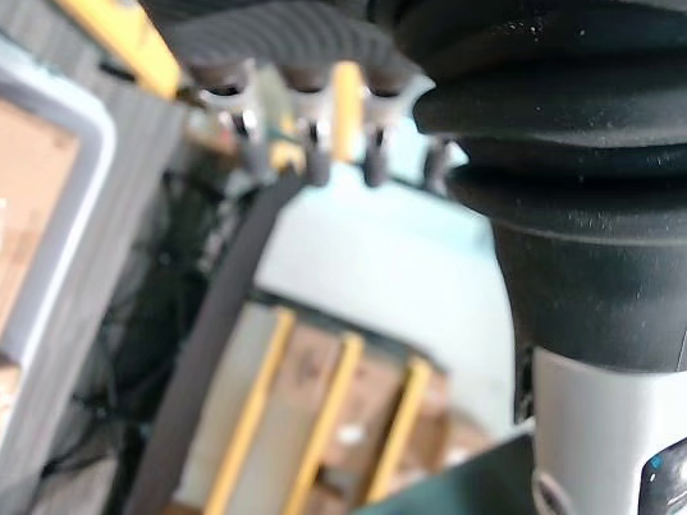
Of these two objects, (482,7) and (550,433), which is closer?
(482,7)

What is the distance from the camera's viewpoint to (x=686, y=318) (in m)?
0.063

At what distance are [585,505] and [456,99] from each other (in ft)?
0.278

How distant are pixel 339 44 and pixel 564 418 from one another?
94 millimetres

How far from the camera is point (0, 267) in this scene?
1.193 feet

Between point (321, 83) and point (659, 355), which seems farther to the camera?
point (321, 83)

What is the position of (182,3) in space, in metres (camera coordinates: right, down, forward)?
(-0.033, -0.052, 0.078)

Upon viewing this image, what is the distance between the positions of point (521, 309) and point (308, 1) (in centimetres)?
7.5

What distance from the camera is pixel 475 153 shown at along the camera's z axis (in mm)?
73

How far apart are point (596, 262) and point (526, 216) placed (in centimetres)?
1.5

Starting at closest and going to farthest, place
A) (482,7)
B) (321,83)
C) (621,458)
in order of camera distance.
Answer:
(482,7) → (621,458) → (321,83)

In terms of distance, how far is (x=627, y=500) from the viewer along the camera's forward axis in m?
0.077

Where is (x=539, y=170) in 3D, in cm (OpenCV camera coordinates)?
(3.1, -1.4, 6.3)

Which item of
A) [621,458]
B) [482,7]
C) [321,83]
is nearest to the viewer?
[482,7]

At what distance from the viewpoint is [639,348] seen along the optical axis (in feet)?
0.219

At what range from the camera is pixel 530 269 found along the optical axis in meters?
0.073

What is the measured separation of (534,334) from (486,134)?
0.136 ft

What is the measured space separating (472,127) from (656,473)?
2.93 inches

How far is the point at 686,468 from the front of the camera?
0.248ft

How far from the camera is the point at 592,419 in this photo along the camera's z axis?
75mm

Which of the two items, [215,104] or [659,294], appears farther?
[215,104]

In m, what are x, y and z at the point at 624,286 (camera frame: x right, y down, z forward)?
(0.046, 0.005, 0.065)

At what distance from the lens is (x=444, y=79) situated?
6.7 cm
